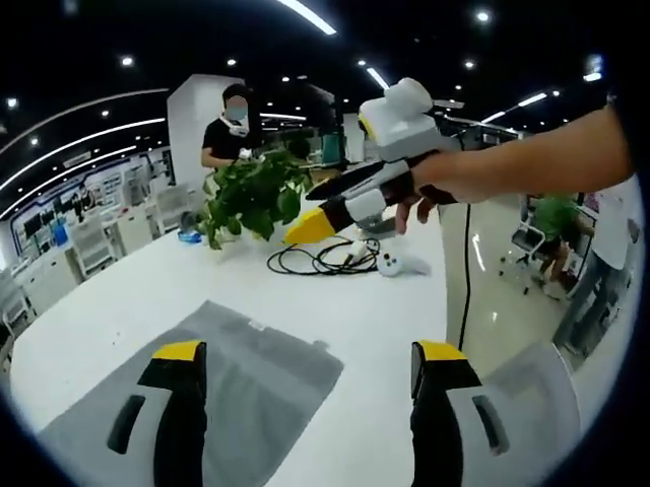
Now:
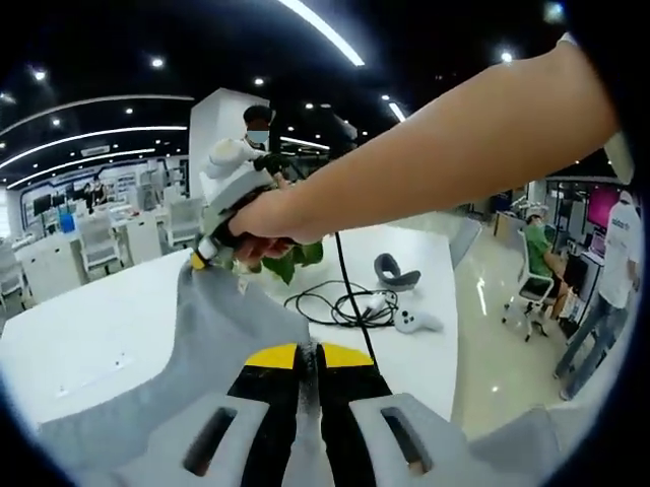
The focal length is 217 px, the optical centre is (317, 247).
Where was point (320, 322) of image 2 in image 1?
[303, 273]
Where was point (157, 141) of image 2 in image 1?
[137, 137]
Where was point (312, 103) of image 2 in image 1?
[288, 77]
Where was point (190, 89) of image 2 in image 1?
[163, 81]
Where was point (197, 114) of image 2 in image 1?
[173, 103]
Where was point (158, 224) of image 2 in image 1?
[148, 217]
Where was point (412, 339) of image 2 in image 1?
[397, 281]
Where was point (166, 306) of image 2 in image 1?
[157, 282]
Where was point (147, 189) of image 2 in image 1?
[133, 184]
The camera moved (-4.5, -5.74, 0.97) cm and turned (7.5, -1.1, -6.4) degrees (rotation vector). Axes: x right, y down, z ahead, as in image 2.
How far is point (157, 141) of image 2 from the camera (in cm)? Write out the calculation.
In image 1: (137, 137)
Lens distortion: too large to triangulate
Depth by eye: about 422.5 cm
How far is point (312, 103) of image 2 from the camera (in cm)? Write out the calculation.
In image 1: (288, 77)
Lens distortion: too large to triangulate
Depth by eye: about 365.6 cm
